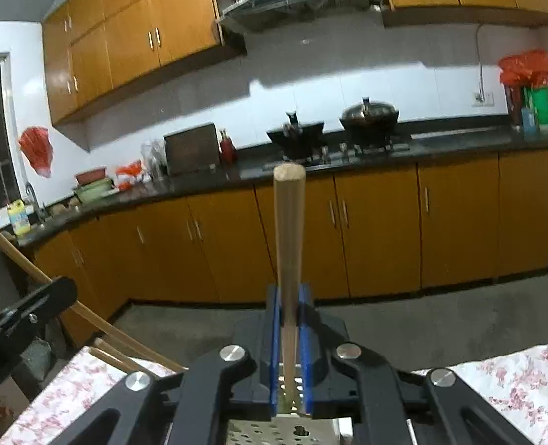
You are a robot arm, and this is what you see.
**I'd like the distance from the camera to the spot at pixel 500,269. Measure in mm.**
1272

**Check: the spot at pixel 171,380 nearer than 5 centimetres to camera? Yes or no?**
No.

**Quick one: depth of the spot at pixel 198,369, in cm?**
7.1

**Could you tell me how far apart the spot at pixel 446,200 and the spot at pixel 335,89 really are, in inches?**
37.6

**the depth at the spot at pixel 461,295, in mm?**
1366

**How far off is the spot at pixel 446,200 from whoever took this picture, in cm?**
123.8

